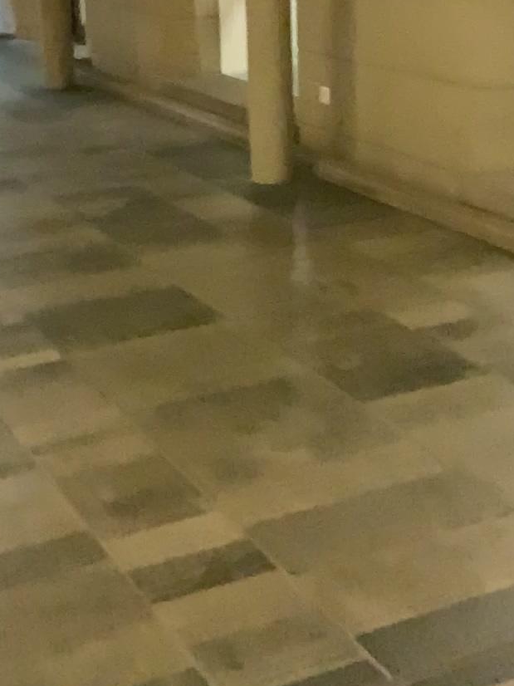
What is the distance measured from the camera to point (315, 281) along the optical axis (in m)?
4.66

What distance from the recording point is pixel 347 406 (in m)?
3.71

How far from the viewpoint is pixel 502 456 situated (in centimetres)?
340

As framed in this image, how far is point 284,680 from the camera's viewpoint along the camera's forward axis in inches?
100

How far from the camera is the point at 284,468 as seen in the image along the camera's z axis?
3377mm

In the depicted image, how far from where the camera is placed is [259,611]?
277cm

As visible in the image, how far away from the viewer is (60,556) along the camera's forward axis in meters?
3.02

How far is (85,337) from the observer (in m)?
4.24
